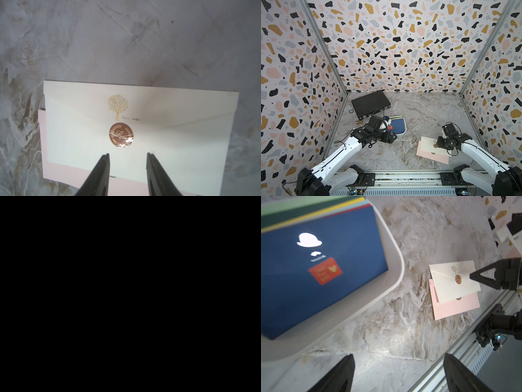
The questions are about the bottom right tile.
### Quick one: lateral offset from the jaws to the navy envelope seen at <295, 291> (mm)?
142 mm to the left, more or less.

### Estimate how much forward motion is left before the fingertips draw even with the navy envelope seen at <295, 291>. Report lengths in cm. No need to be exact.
Roughly 8 cm ahead of the tips.

